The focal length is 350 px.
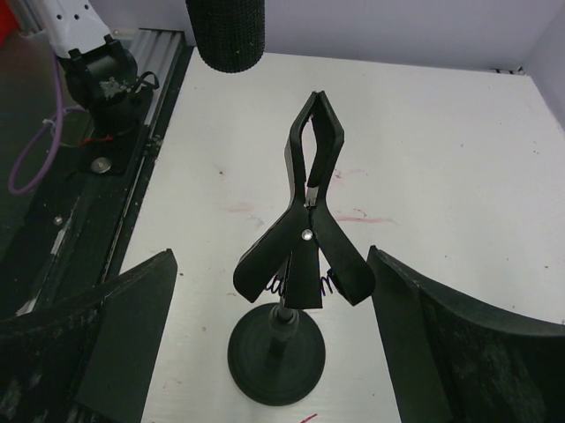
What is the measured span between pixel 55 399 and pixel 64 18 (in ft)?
1.56

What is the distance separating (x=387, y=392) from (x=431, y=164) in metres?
0.36

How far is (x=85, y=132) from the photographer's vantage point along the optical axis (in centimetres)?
55.5

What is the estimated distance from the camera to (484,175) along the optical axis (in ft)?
1.83

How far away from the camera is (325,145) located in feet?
0.40

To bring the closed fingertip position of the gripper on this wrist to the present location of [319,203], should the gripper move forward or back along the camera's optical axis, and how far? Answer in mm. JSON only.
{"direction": "back", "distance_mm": 26}

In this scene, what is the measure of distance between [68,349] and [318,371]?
345mm

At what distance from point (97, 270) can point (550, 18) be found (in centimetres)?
92.6

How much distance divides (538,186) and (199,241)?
21.27 inches

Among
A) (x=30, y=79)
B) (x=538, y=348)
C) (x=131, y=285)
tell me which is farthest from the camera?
(x=30, y=79)

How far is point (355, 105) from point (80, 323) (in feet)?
2.05

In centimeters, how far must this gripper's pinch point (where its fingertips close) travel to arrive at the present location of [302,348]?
27.3

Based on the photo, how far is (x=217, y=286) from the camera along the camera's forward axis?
43.2 centimetres

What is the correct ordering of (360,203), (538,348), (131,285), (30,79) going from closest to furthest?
(538,348)
(131,285)
(360,203)
(30,79)

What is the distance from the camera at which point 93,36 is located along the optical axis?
42.9 cm

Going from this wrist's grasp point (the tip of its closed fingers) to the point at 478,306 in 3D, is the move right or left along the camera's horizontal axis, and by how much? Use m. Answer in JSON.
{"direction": "right", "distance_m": 0.054}

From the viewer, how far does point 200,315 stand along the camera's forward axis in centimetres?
41.0

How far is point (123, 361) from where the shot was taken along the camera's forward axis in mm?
101

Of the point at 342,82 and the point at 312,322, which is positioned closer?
the point at 312,322

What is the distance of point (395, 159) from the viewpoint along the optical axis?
56.7 centimetres

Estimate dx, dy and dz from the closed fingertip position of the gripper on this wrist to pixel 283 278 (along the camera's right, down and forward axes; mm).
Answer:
(6, 6, -16)

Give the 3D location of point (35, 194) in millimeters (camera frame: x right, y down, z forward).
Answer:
(-353, -27, 485)

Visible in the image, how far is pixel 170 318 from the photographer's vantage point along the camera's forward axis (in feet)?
1.34

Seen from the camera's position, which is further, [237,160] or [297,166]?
[237,160]

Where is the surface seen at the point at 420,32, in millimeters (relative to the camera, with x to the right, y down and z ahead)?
(280, -375, 708)

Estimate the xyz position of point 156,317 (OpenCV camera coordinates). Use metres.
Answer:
(-0.047, 0.038, 0.127)
